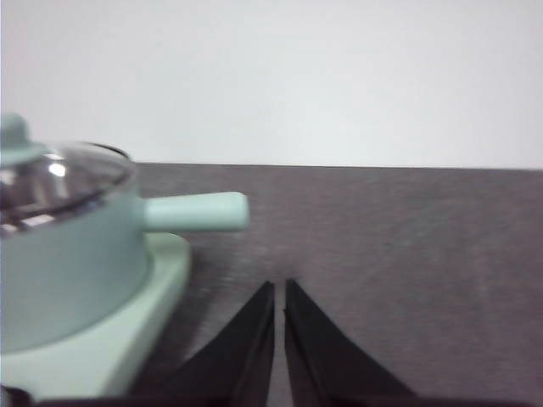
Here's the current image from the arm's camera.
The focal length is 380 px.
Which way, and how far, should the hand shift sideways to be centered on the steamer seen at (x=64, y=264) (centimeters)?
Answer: 13.4cm to the left
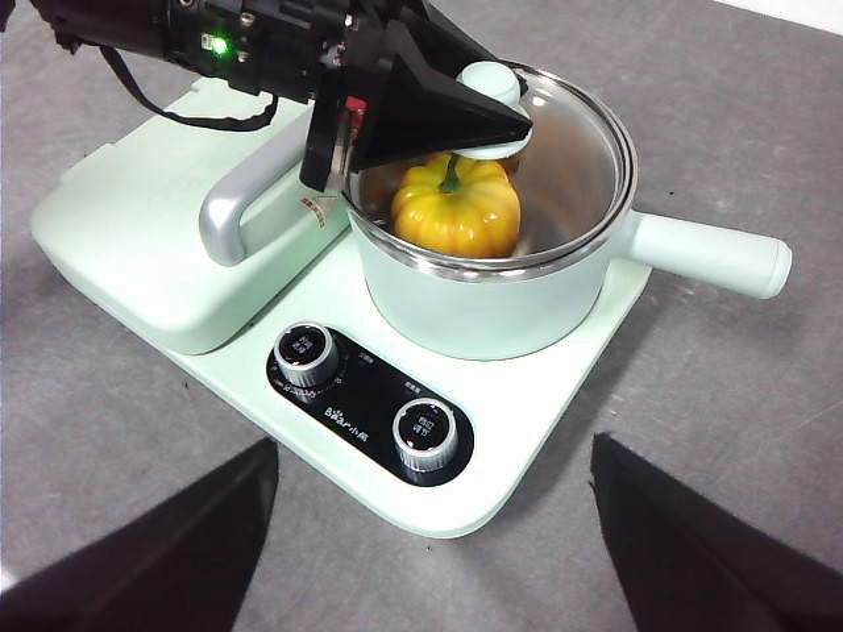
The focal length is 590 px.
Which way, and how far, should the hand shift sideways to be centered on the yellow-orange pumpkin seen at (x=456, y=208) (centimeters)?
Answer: 1.4cm to the right
